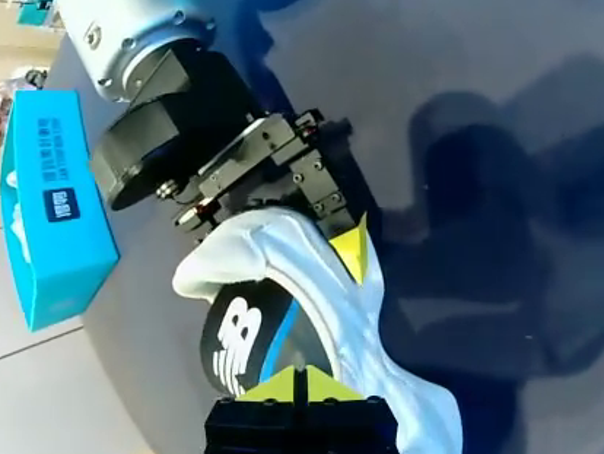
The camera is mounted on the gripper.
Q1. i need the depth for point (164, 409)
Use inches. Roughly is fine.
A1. 16 inches.

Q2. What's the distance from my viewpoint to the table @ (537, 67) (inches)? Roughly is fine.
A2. 6 inches.

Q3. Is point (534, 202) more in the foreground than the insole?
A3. Nope.

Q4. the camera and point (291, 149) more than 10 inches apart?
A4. Nope.

